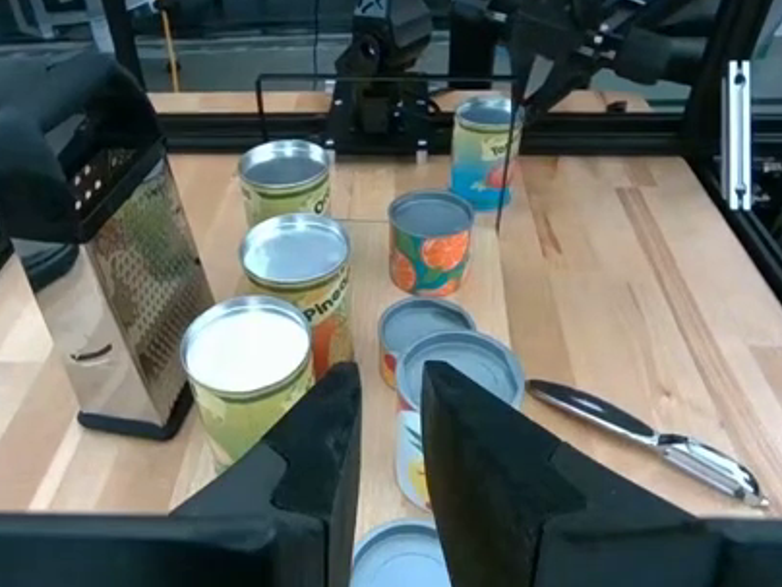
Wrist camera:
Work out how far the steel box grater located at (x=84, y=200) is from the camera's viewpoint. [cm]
About 35.0 centimeters.
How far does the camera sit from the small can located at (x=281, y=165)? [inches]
About 18.2 inches.
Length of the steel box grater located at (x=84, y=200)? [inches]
About 9.8 inches.
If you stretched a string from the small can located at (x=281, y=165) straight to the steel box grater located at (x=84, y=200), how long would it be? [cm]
About 15.6 centimeters.
